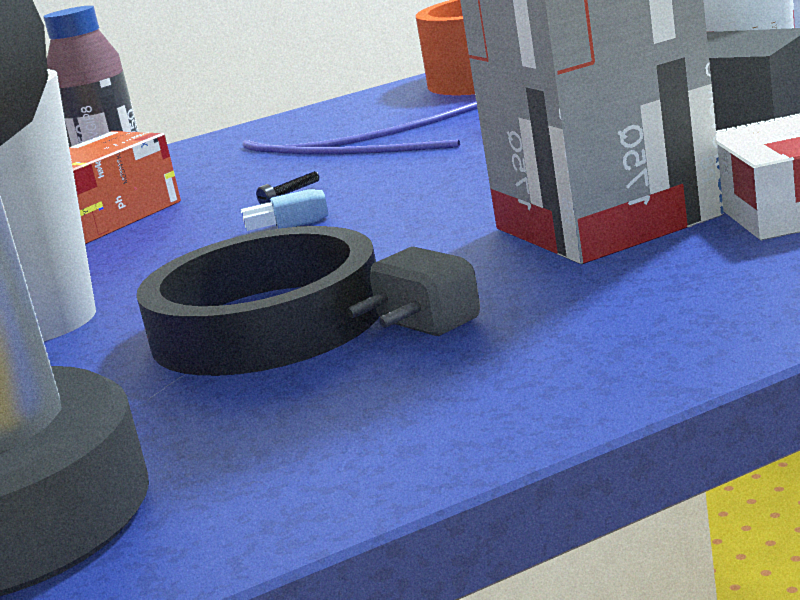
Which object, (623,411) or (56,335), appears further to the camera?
(56,335)

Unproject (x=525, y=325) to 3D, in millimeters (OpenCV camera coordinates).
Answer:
(45, 9, 487)

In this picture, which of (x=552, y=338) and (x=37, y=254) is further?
(x=37, y=254)

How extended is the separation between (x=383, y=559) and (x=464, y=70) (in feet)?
1.718

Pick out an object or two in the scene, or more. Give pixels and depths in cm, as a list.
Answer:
- bolt (285, 188): 69.4 cm
- plug (422, 291): 48.4 cm

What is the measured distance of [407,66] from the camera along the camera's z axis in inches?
47.69

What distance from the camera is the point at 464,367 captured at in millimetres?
462

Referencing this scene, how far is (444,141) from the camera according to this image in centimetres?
73.6

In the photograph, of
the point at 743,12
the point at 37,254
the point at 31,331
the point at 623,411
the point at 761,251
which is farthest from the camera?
the point at 743,12

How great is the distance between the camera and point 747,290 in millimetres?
481

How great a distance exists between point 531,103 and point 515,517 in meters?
0.202

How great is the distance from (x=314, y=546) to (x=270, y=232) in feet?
0.728

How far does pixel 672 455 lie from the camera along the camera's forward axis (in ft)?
1.328

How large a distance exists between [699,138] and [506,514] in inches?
8.77

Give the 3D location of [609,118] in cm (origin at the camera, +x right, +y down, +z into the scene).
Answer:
(8.1, -7.0, 52.2)

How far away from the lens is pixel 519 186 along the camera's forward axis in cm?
56.1

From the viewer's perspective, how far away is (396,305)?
50.0cm

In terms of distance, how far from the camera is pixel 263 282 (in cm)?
56.9
